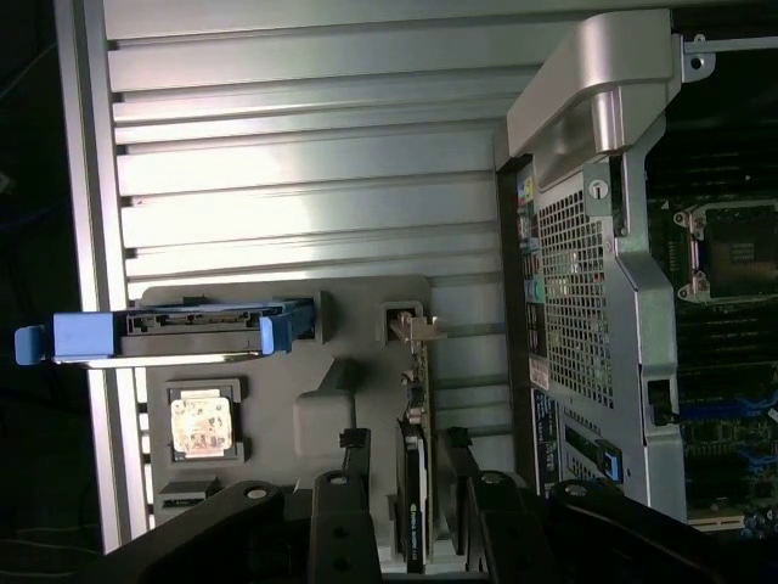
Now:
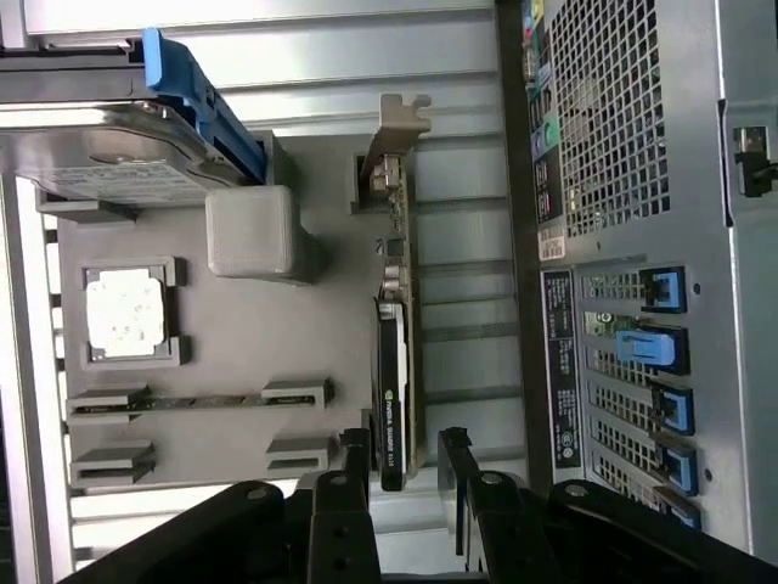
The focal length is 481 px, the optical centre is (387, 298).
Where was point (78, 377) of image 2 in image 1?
[162, 472]
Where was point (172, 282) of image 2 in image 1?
[237, 399]
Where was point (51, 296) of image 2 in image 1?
[138, 404]
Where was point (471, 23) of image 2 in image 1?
[475, 182]
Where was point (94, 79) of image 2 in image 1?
[223, 339]
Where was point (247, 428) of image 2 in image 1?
hidden
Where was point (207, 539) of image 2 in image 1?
on the gripper
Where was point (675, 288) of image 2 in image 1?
[615, 467]
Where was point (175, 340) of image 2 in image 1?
[240, 444]
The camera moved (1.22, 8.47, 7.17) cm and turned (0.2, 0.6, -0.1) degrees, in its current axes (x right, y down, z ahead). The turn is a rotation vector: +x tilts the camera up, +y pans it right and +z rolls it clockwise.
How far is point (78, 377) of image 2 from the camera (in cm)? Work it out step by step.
In image 1: (162, 472)
Lens distortion: small
Without the rotation = (162, 472) rotated by (-0.2, -0.6, 0.1) degrees = (155, 474)
Shift in y = 474 - 377 = 97 px
Pixels from centre = 474 - 298 = 176 px
Depth = (focal length × move down - pixels from centre × move ahead) / shift = (481 × 8.47 - 176 × 7.17) / 97 = (4074.07 - 1261.92) / 97 = 2812.15 / 97 = 29.0 cm
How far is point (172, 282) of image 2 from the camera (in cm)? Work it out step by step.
In image 1: (237, 399)
Lens distortion: small
Without the rotation = (237, 399) rotated by (-0.2, -0.6, 0.1) degrees = (231, 401)
Shift in y = 401 - 282 = 119 px
Pixels from centre = 401 - 298 = 103 px
Depth = (focal length × move down - pixels from centre × move ahead) / shift = (481 × 8.47 - 103 × 7.17) / 119 = (4074.07 - 738.51) / 119 = 3335.56 / 119 = 28.0 cm
